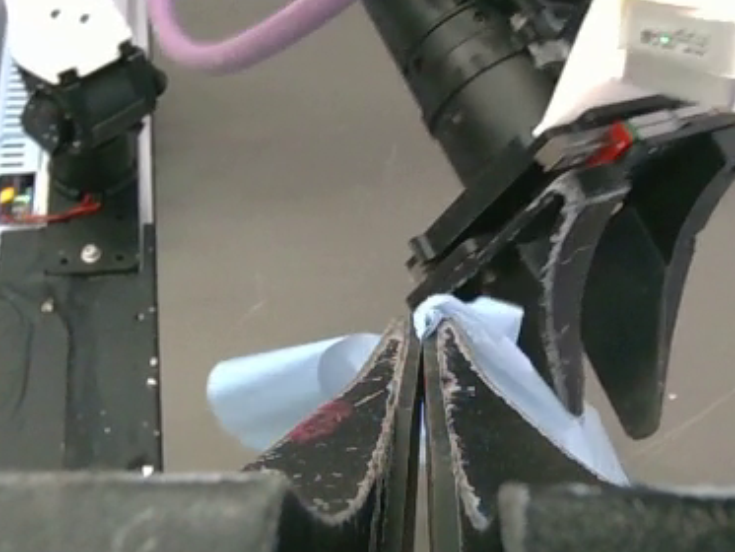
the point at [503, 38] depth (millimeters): 256
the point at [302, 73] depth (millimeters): 779
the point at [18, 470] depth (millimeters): 536
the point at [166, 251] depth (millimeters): 647
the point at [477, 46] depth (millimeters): 256
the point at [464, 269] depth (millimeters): 252
